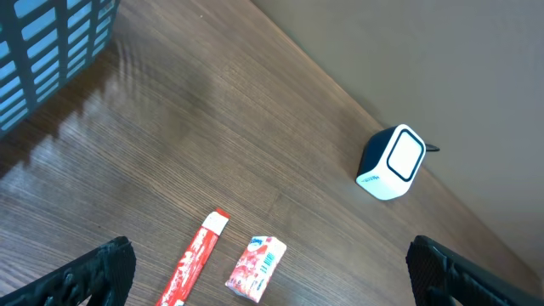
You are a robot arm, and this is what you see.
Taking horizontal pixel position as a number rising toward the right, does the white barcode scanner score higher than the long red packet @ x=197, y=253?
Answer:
Yes
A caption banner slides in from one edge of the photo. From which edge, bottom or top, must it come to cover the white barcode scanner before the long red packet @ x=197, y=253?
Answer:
Top
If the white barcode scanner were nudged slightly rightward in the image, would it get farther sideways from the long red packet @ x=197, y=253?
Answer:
Yes
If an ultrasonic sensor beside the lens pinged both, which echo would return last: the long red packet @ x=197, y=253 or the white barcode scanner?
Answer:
The white barcode scanner
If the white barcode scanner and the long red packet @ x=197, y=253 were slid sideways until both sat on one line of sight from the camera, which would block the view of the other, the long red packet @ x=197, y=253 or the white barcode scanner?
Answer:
The long red packet
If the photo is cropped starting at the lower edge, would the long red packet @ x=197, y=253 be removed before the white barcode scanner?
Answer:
Yes
